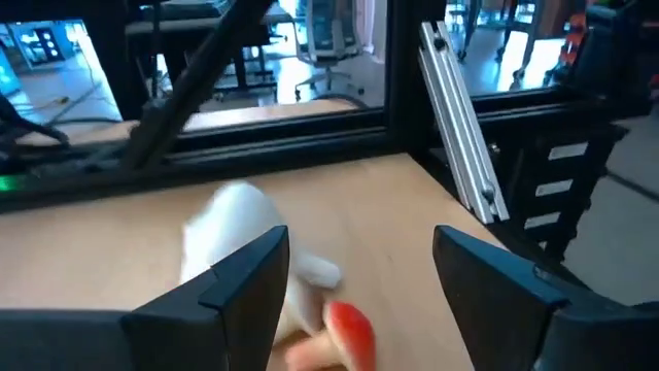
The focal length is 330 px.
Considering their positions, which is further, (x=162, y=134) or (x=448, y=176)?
(x=448, y=176)

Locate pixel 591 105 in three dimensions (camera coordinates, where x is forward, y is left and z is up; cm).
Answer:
(32.7, -25.7, 8.3)

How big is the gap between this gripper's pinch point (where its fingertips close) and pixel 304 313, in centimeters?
4.4

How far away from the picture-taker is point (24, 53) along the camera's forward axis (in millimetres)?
3618

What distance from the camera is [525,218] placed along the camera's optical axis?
1.179 feet

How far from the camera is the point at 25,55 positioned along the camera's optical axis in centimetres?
363.5

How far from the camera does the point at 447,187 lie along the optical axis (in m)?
0.25

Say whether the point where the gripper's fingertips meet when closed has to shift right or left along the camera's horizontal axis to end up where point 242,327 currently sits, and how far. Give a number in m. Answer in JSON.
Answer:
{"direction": "left", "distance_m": 0.028}

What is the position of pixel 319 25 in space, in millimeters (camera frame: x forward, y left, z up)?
(2603, 98, 1283)

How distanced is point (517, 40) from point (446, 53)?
11.071ft

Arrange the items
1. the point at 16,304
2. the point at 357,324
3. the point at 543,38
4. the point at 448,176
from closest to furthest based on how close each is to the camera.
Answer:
the point at 357,324 → the point at 16,304 → the point at 448,176 → the point at 543,38

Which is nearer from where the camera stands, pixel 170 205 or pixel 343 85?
pixel 170 205

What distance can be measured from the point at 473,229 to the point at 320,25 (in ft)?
8.98

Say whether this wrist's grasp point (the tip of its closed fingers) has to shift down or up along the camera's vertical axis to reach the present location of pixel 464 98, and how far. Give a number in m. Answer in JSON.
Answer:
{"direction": "up", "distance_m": 0.083}

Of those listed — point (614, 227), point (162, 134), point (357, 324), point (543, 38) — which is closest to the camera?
point (357, 324)

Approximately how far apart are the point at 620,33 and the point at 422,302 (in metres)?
0.32

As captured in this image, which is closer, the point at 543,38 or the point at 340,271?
the point at 340,271

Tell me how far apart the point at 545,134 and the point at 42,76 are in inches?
186.52

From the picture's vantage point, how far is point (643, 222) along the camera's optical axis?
4.430 feet

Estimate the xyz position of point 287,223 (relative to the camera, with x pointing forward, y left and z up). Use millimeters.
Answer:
(222, 29, -23)

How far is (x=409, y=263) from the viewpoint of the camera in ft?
0.61

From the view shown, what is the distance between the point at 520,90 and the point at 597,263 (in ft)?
3.77

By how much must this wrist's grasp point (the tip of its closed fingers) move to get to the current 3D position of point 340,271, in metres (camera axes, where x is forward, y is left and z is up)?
(0.067, 0.006, -0.025)

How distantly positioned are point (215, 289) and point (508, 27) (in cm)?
380.0

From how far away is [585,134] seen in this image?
1.065ft

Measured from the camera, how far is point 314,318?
0.439ft

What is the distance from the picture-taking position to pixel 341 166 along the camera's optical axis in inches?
11.30
